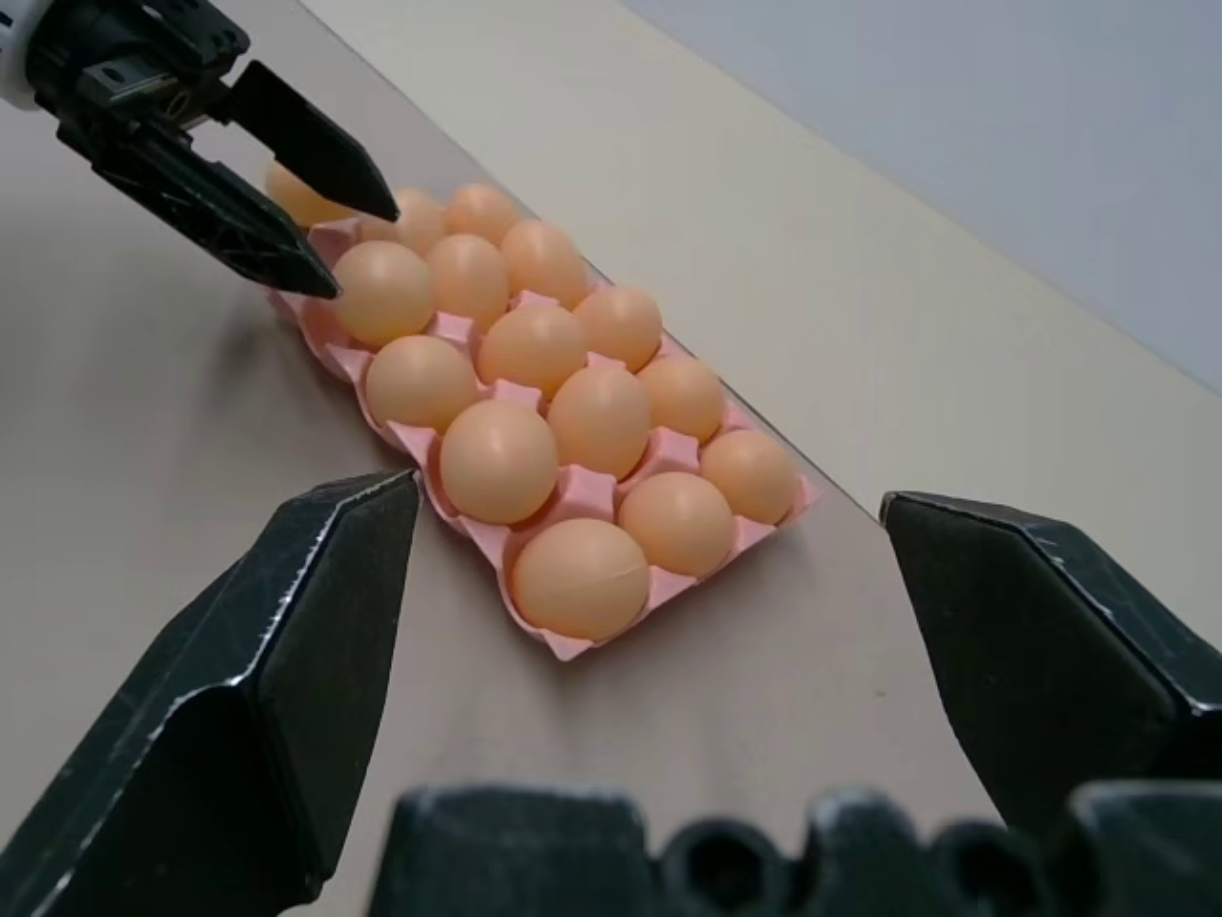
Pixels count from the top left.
How far back from the lens is the egg near (579, 581)? Report lengths in cm. 22.9 centimetres
Width across the egg near (579, 581), please. Report lengths in cm. 4.2 centimetres
